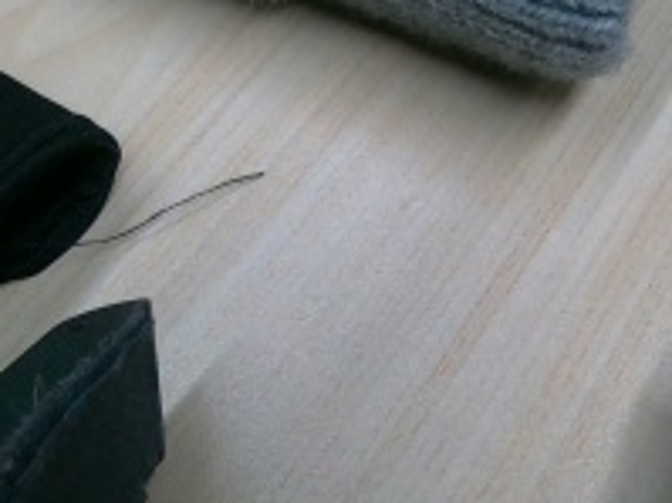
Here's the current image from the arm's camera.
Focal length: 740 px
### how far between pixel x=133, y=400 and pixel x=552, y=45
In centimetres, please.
roughly 8.6 cm

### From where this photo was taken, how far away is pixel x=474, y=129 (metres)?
Looks like 0.133 m.

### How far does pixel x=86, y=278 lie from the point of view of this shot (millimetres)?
Somewhere near 121 mm.

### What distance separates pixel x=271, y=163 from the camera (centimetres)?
About 13.1 cm from the camera.

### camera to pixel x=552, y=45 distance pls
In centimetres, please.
Roughly 12.1 cm from the viewpoint.

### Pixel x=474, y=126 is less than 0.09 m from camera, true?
nope

